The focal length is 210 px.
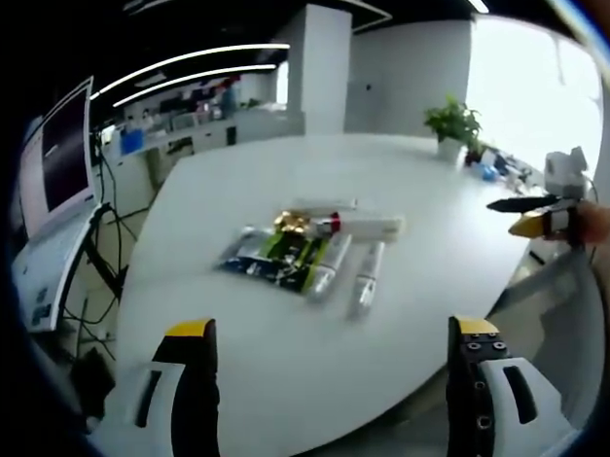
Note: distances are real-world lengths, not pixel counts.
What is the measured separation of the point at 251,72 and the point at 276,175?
5.16m

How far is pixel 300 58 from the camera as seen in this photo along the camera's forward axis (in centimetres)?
201.2

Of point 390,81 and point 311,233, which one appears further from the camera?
point 390,81

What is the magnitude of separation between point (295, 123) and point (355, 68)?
249.7 cm

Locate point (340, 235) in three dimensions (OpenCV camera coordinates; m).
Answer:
(0.053, 0.011, 0.312)

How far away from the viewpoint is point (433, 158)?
83.6 cm

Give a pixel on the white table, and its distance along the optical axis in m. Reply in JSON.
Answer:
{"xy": [286, 372], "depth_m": 0.174}

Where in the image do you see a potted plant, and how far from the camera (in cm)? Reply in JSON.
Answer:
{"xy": [451, 129], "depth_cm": 74.4}

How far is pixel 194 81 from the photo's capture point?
3.43 meters

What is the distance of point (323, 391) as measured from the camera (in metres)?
0.16

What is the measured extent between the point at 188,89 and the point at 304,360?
5445mm

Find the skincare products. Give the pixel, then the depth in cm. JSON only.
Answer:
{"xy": [328, 270], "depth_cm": 25.6}

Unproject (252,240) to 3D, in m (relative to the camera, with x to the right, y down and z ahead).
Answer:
(-0.090, 0.020, 0.344)

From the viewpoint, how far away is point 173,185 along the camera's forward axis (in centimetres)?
60.5

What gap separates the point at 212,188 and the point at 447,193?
0.70m

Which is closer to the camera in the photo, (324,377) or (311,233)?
(324,377)

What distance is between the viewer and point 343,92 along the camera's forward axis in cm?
246.6

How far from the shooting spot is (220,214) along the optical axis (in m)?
0.43

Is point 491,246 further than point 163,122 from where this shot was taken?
No

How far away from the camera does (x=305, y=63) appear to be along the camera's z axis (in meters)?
2.01
